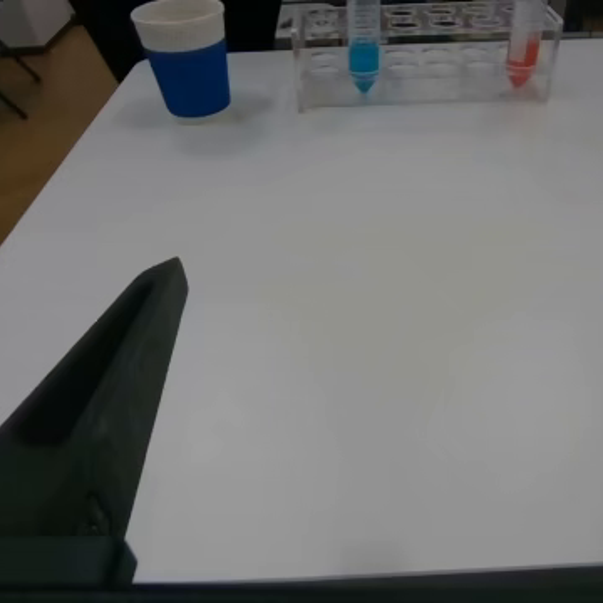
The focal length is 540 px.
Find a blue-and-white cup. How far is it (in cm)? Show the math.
Position in the image: (200, 76)
Opposite edges: (149, 61), (224, 56)
Apparent span = sqrt((224 - 149)**2 + (61 - 56)**2) = 75 px
Physical span ~ 6.3 cm
Depth = focal length * physical span / apparent span = 540 * 6.3 / 75 = 45.4 cm
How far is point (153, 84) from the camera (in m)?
0.56
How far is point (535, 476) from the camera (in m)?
0.23
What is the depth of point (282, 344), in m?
0.29
